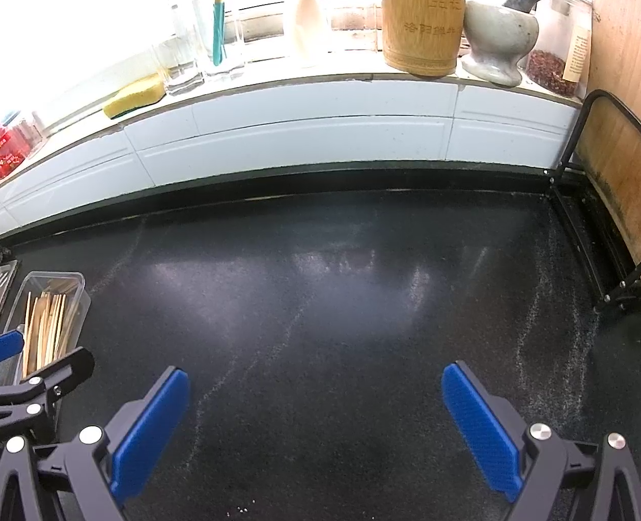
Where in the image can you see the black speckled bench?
(341, 314)

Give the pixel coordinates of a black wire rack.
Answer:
[621, 263]

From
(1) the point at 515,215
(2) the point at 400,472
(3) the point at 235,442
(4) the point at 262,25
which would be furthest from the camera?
(1) the point at 515,215

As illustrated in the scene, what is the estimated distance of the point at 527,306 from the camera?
0.32m

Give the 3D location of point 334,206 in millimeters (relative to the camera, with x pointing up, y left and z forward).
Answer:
(76, -19, 435)

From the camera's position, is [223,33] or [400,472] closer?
[400,472]

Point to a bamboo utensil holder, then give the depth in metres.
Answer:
[423,24], 0.251 metres

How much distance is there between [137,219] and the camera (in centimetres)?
47.2

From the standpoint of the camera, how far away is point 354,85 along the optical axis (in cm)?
33.0

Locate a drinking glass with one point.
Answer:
(186, 59)

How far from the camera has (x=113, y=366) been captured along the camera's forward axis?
1.062 feet

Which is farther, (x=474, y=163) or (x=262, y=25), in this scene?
(x=474, y=163)

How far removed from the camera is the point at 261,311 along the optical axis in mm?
352

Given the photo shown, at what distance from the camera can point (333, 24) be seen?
0.33 m

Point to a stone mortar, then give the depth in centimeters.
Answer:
(499, 44), 25.7 centimeters

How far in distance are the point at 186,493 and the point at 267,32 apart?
570mm

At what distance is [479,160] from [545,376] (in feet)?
1.02

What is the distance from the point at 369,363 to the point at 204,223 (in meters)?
0.31

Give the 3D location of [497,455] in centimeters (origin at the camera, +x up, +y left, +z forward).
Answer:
(-5.2, -4.9, 6.3)

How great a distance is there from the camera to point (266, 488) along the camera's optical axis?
0.24 m

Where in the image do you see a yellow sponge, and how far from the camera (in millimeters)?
(135,95), 330 millimeters

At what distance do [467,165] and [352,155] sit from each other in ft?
0.56

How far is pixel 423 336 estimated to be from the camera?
0.32 metres
